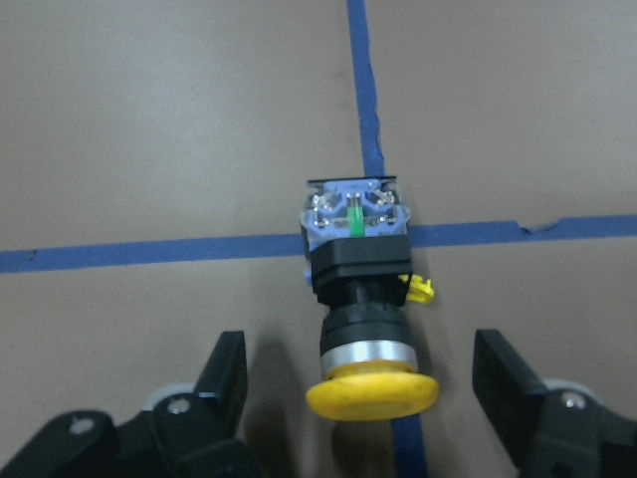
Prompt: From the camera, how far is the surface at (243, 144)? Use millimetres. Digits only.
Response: 208

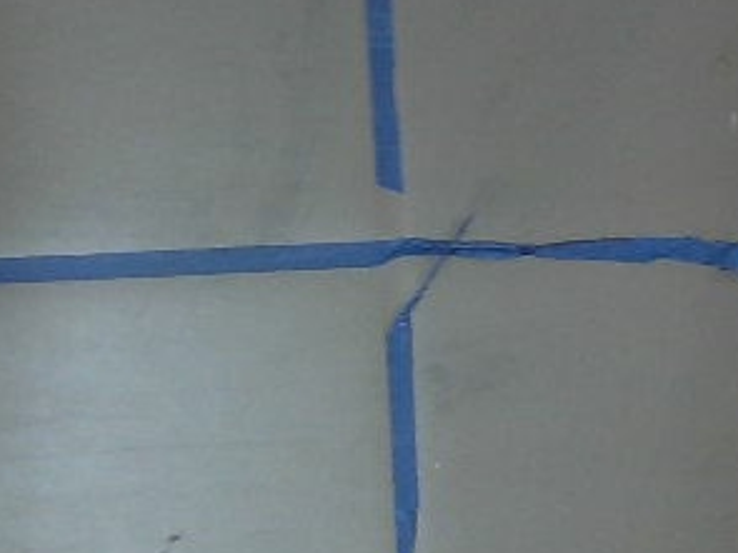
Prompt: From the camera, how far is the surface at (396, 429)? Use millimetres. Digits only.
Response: 450

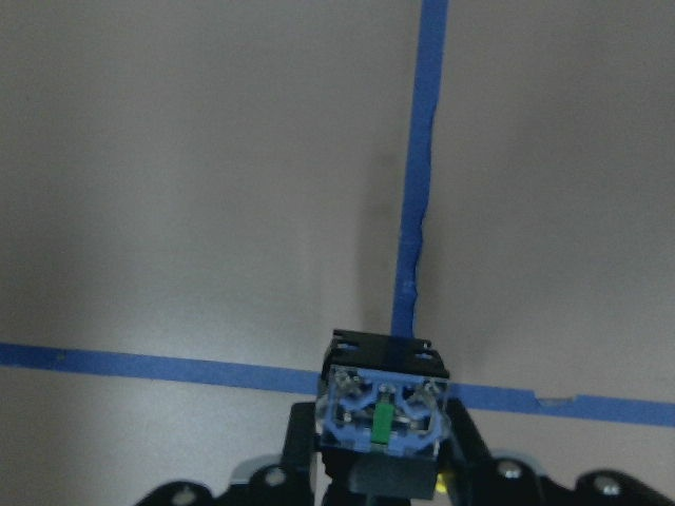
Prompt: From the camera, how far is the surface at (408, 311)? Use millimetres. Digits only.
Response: 193

